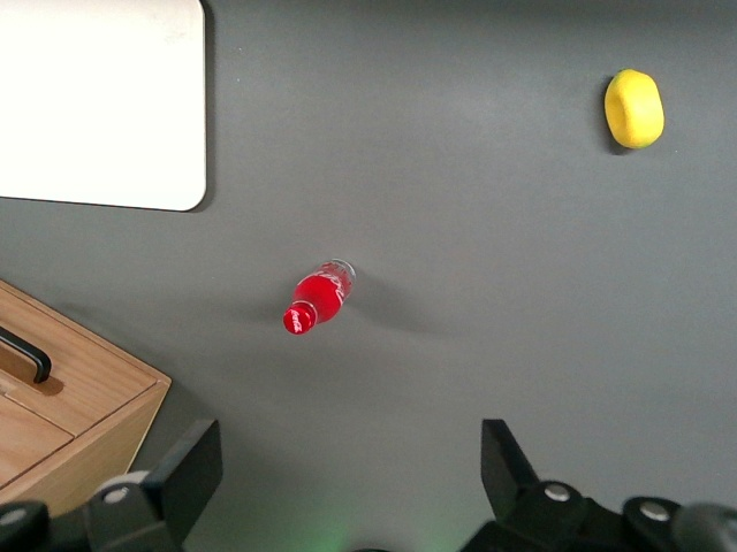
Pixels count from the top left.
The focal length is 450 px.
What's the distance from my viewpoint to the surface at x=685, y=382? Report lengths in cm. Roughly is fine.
About 57 cm.

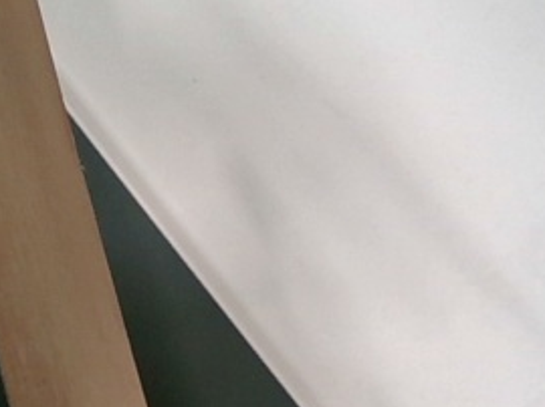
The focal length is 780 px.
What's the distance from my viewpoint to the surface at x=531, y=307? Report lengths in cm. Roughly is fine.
About 34 cm.

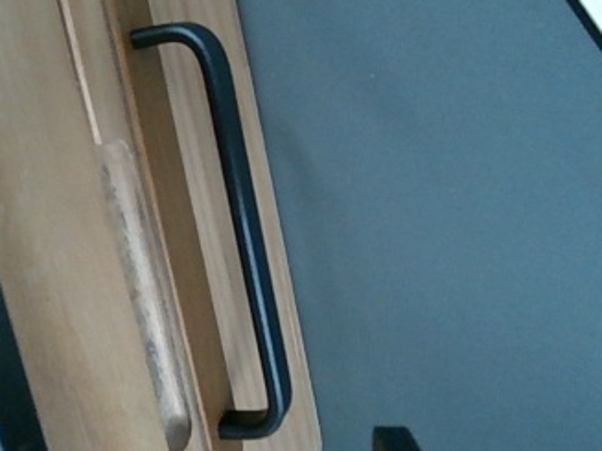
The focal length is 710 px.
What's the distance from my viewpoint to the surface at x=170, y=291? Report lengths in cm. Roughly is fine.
About 27 cm.

